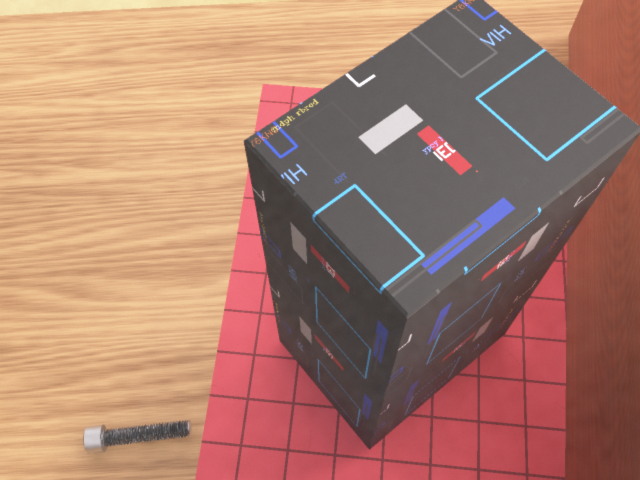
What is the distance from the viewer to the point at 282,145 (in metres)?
0.196

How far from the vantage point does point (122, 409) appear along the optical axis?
0.338m

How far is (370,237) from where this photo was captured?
0.183m

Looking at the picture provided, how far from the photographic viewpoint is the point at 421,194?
189 millimetres

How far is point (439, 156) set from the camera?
194mm

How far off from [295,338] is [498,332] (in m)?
0.093

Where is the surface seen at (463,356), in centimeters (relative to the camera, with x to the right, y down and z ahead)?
(6.1, 5.0, 30.6)

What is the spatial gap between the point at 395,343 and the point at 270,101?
252 mm

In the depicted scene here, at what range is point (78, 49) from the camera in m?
0.436

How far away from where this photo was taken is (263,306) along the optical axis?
0.360 m

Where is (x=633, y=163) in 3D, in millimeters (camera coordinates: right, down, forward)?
(127, -31, 290)

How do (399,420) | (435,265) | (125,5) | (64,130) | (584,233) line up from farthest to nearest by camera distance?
(125,5) → (64,130) → (584,233) → (399,420) → (435,265)

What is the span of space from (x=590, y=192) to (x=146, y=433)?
0.217 meters

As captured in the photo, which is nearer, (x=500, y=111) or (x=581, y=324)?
(x=500, y=111)

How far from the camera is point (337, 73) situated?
427 millimetres

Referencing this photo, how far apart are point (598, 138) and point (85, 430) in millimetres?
248

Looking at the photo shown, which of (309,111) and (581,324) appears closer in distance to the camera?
(309,111)

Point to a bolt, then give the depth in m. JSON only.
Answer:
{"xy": [133, 435], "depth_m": 0.323}
